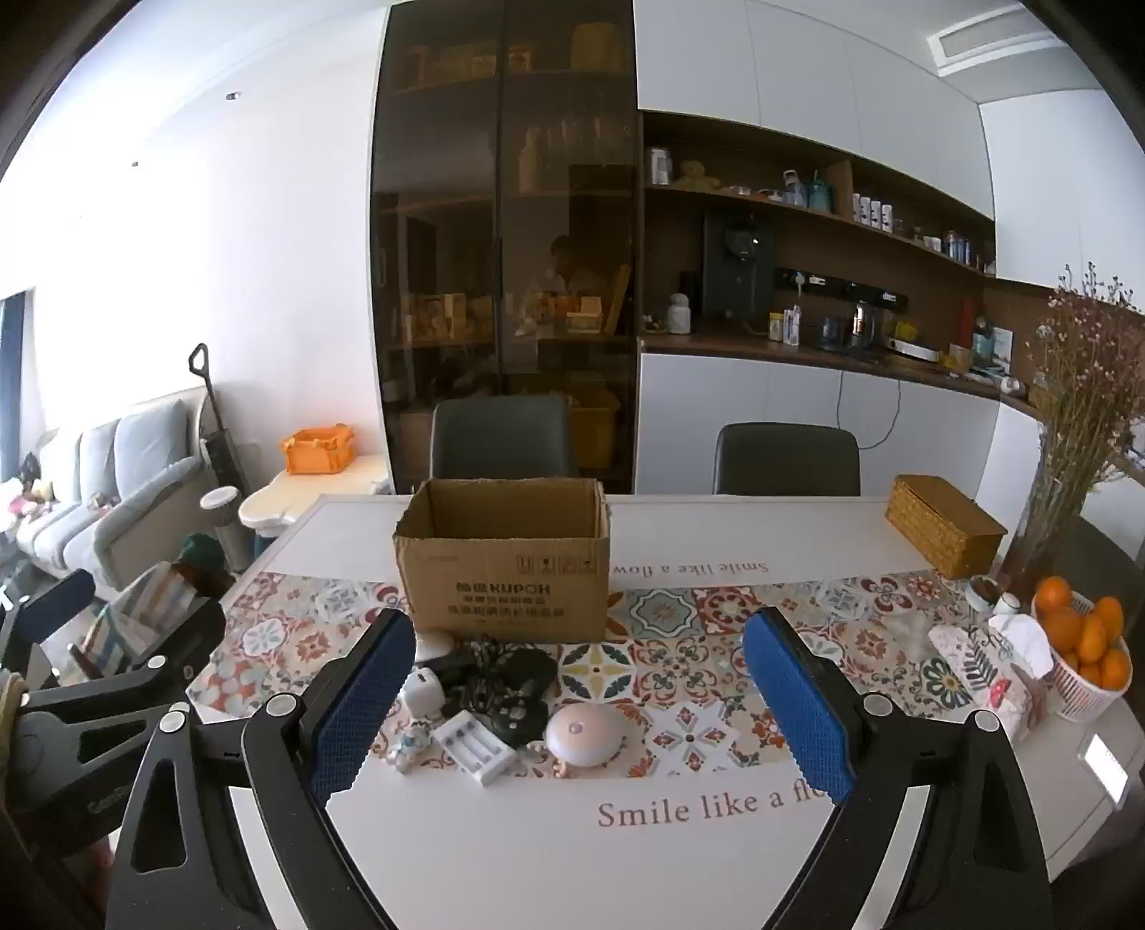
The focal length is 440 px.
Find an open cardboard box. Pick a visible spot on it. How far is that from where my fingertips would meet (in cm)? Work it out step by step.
Where the fingertips would meet: at (582, 614), depth ≈ 12.9 cm
Open cardboard box: at (504, 564), depth ≈ 45.0 cm
Ahead = object depth - fingertip depth = 45.0 - 12.9 = 32.1 cm
Right of the fingertips ≈ -7.8 cm
Down from the fingertips ≈ 3.8 cm
Straight-line distance = sqrt(ahead^2 + right^2 + down^2) = sqrt(32.1^2 + (-7.8)^2 + 3.8^2) = 33.3 cm
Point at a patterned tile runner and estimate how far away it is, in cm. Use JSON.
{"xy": [715, 644], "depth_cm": 50.3}
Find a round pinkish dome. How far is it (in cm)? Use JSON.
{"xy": [584, 733], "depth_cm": 36.0}
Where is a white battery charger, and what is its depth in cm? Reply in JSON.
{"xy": [475, 750], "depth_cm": 36.2}
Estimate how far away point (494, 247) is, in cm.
117.8
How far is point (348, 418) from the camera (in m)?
1.727
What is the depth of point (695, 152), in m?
1.210
